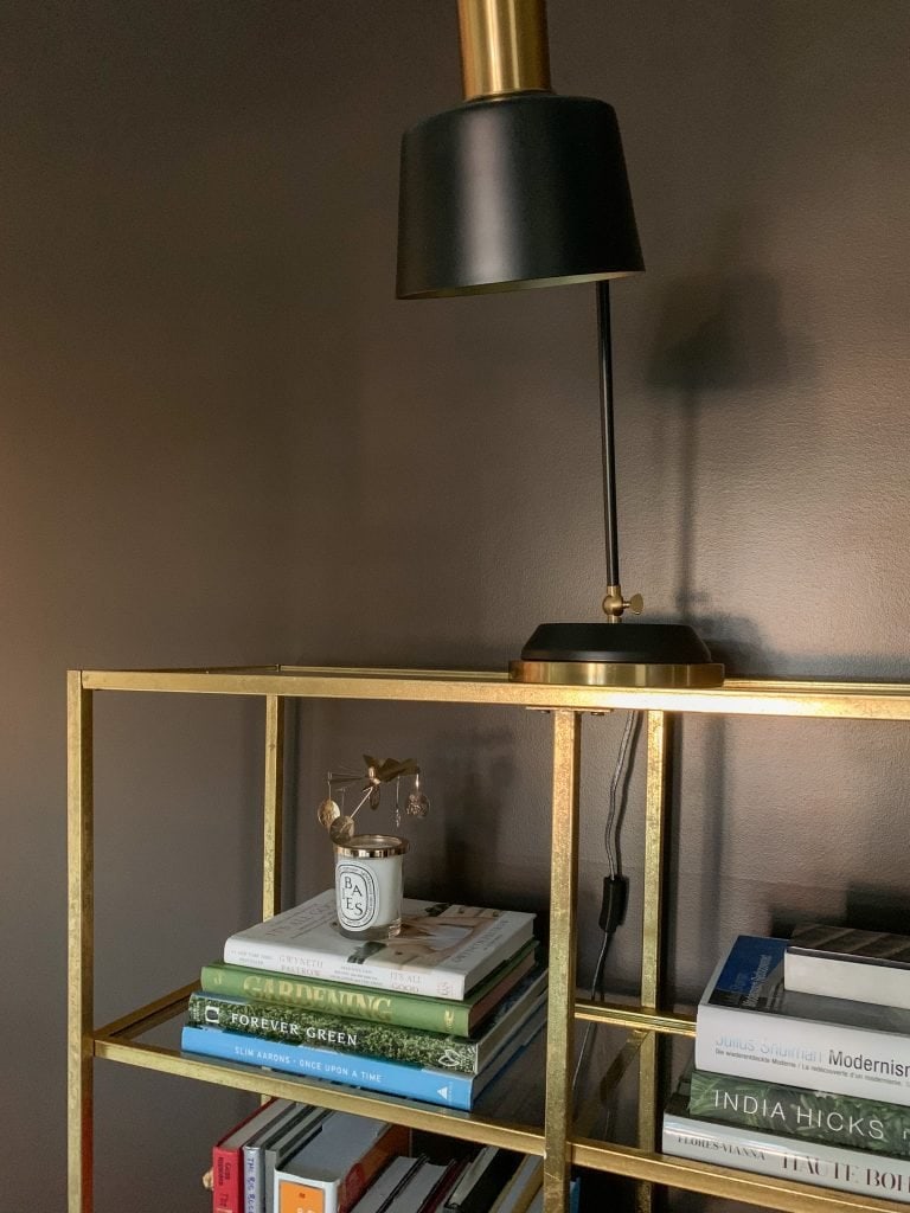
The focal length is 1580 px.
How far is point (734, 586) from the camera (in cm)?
168.9
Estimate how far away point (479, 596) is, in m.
1.830
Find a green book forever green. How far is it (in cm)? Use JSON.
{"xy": [373, 1031], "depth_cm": 149.4}
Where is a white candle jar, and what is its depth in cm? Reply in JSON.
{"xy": [369, 886], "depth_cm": 158.9}
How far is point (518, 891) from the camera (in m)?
1.795
